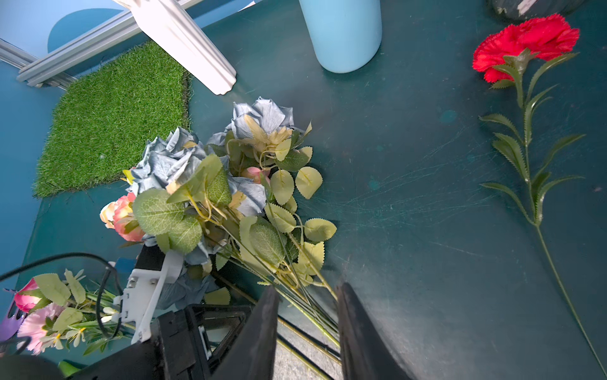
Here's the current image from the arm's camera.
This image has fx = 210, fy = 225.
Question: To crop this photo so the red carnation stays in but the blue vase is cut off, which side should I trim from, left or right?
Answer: left

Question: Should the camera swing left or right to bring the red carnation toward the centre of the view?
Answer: right

